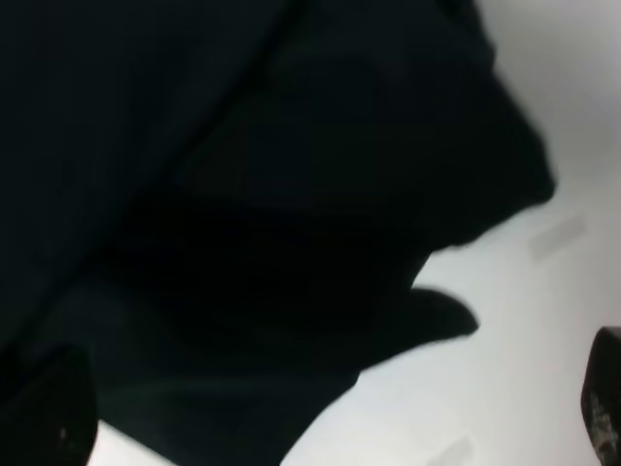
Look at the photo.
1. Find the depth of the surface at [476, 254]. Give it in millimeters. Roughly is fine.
approximately 269 mm
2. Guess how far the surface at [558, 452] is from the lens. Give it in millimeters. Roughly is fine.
approximately 293 mm
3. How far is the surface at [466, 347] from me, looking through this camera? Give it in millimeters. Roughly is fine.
approximately 277 mm
